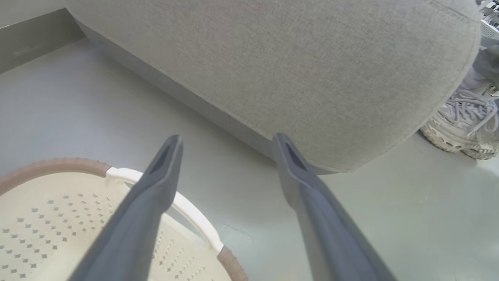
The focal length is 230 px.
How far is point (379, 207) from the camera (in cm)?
45.5
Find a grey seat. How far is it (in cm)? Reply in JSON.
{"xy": [282, 40], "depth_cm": 23.3}
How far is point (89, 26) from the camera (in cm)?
34.4
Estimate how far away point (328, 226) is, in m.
0.065
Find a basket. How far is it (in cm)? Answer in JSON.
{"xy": [29, 225], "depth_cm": 19.2}
